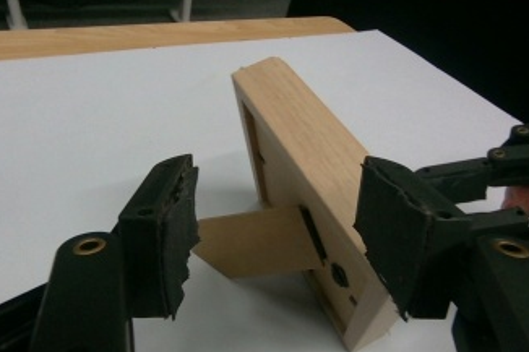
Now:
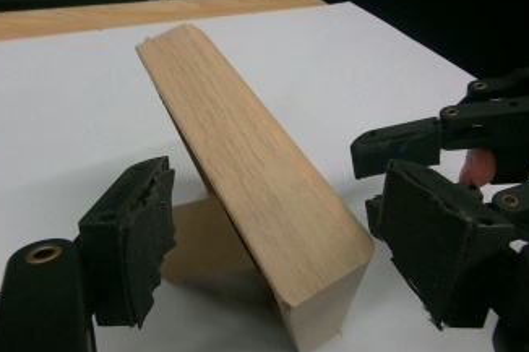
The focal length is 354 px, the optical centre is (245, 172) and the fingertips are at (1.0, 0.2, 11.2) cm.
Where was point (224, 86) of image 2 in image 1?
[315, 113]
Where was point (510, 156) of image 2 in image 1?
out of view
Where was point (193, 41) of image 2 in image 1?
[283, 72]
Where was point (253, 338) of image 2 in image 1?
[307, 336]
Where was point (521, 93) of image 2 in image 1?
out of view
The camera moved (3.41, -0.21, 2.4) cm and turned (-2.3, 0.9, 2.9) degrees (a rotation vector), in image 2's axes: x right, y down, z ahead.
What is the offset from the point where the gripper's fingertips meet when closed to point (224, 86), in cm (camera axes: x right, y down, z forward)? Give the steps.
Match in image 1: (315, 113)
Lens distortion: small
Corrected for the turn = (315, 113) rotated by (2.3, -0.9, -2.9) degrees = (306, 95)
Parallax in x = 306 - 224 = 82 px
Pixels from centre = 306 - 245 = 61 px
Depth = (focal length * move right - pixels from centre * move ahead) / parallax = (354 * 3.41 - 61 * 2.4) / 82 = (1207.14 - 146.4) / 82 = 1060.74 / 82 = 12.9 cm
Right of the camera = (x - centre x) * depth / focal length = (224 - 245) * 12.9 / 354 = -0.8 cm
Down from the camera = (y - centre y) * depth / focal length = (86 - 172) * 12.9 / 354 = -3.1 cm
From the fingertips = (right, down, depth) - fingertips = (-0.8, -3.1, 12.9) - (1.0, 0.2, 11.2) = (-1.8, -3.3, 1.7) cm
If I closed now, would that point be between the fingertips? no
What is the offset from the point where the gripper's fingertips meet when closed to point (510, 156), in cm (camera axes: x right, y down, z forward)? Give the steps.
Match in image 1: out of view, so can't triangulate
Depth ≈ 17.0 cm
Right of the camera ≈ 12.9 cm
Down from the camera ≈ -0.8 cm
From the fingertips = (right, down, depth) - fingertips = (12.9, -0.8, 17.0) - (1.0, 0.2, 11.2) = (11.9, -1.0, 5.8) cm
If I closed now, would that point be between the fingertips? no
